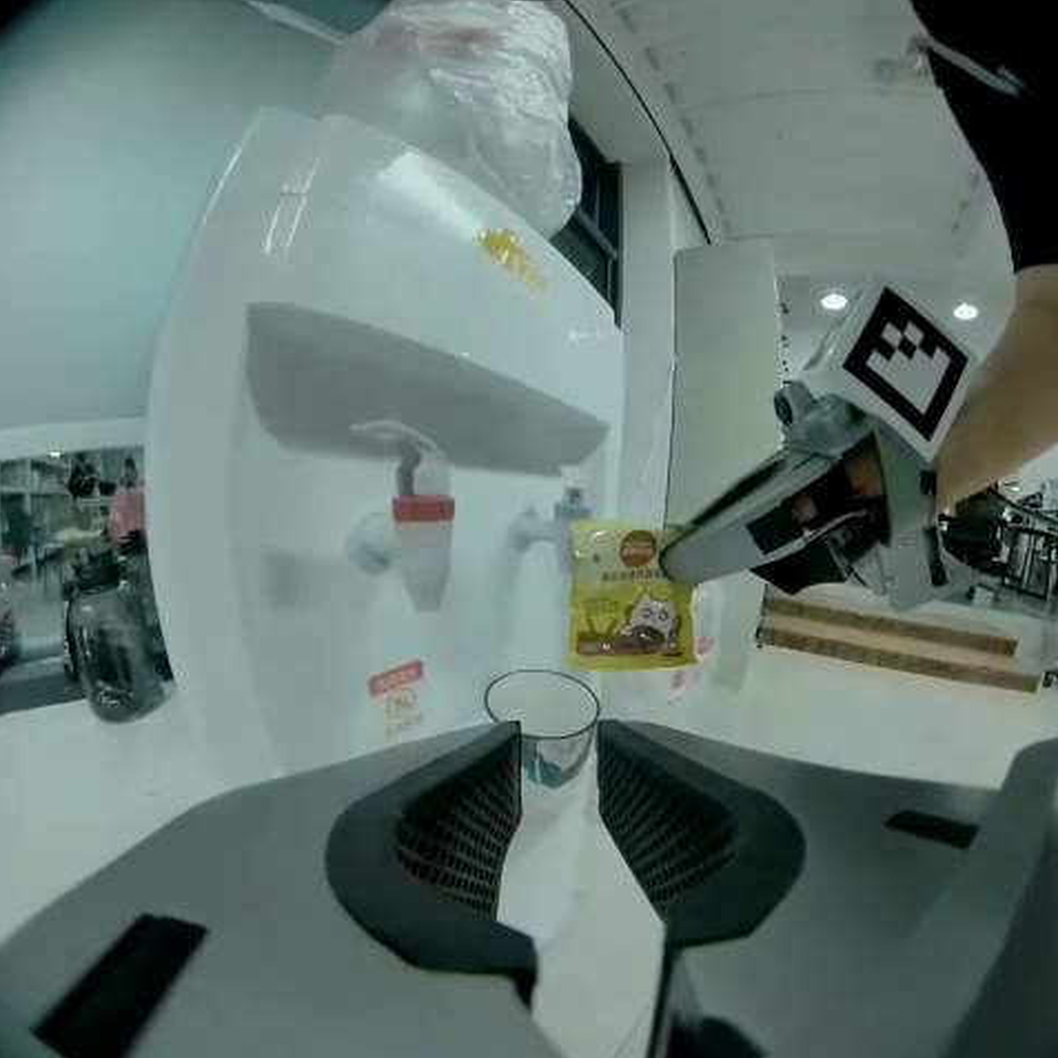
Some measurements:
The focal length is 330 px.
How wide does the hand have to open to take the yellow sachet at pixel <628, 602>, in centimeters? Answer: It's about 7.7 centimeters across.
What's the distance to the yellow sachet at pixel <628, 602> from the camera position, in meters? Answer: Around 0.206 meters.
